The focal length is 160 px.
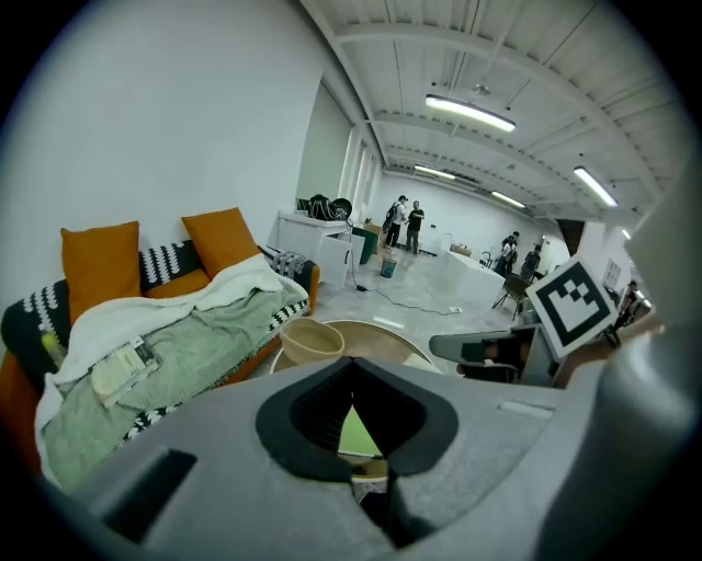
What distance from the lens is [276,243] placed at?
155.6 cm

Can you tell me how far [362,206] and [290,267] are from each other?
12.602 ft

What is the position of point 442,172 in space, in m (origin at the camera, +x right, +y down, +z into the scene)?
(2.675, -3.078, 3.993)

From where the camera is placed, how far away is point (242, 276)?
2.728ft

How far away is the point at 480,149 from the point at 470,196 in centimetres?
251.7

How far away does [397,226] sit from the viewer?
4925 mm

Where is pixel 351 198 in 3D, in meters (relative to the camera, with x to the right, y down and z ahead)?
(0.014, -1.830, 3.617)

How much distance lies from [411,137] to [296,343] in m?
4.531

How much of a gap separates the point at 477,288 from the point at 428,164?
12.374 feet

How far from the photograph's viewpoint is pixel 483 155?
257.3 cm

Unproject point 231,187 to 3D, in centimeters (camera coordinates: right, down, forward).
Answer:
(-81.1, -61.4, 90.3)

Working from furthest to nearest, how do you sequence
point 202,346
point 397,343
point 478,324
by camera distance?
1. point 478,324
2. point 397,343
3. point 202,346

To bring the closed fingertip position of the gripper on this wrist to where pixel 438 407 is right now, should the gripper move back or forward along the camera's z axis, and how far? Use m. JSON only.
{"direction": "back", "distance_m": 0.058}

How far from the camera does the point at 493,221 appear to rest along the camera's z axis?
4520 mm

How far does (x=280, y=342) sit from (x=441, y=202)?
606.0 centimetres

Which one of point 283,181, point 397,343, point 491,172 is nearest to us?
point 397,343

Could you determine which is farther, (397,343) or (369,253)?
(369,253)

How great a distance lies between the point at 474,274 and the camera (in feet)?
7.750

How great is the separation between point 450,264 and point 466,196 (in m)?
3.465

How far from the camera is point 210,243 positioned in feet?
2.448

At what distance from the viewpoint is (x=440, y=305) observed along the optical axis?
86.05 inches

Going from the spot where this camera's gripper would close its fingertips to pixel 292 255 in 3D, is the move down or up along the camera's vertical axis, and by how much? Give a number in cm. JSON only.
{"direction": "up", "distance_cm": 20.1}

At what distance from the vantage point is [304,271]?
1.025m

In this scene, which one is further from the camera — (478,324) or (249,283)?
(478,324)

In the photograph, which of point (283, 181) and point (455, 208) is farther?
point (455, 208)

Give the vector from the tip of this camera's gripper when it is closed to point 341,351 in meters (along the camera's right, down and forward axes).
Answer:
(-0.036, 0.172, 0.370)

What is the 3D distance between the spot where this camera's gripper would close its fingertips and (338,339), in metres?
0.457
